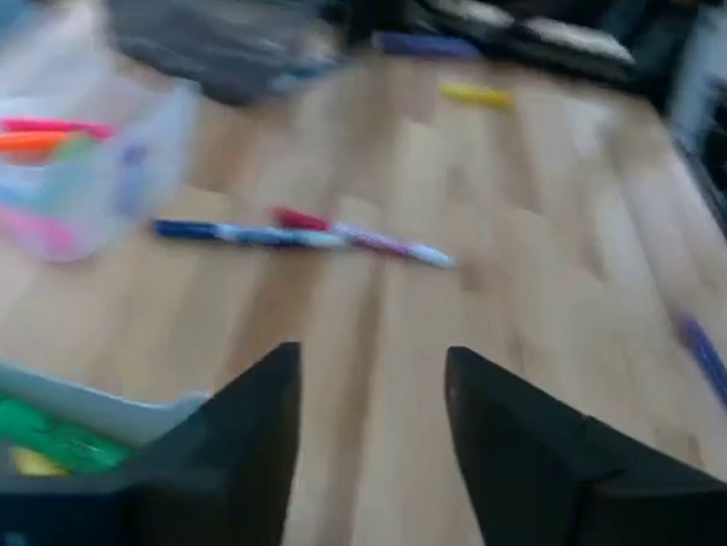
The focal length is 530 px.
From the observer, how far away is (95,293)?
0.32 metres

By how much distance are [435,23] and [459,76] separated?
0.08 m

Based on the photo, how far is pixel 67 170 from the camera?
28.2cm

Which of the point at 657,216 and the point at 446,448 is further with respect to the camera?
the point at 657,216

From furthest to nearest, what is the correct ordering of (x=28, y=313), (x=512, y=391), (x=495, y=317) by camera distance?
(x=495, y=317) → (x=28, y=313) → (x=512, y=391)

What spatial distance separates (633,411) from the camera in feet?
1.15

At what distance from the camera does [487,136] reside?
554mm

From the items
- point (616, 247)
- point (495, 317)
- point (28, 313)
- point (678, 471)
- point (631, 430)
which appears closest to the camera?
point (678, 471)

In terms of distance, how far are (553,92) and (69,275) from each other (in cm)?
57.8

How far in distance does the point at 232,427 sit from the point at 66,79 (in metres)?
0.51

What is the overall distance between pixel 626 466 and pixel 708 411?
1.209 feet

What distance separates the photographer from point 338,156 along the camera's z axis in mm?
474

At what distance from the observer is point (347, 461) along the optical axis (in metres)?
0.28

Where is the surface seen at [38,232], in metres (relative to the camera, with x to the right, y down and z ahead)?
(-0.200, -0.025, 0.313)

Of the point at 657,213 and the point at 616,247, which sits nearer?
the point at 616,247

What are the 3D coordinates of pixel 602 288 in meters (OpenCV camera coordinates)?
(0.187, 0.012, 0.427)

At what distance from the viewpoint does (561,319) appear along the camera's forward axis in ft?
1.29

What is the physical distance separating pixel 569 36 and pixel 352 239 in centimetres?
53.4

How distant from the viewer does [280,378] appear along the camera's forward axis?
8.6cm

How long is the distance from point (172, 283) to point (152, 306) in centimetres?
2.2

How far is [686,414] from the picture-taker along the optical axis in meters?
0.36

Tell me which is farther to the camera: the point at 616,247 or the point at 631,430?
the point at 616,247

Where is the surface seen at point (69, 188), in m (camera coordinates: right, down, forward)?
(-0.168, -0.048, 0.292)
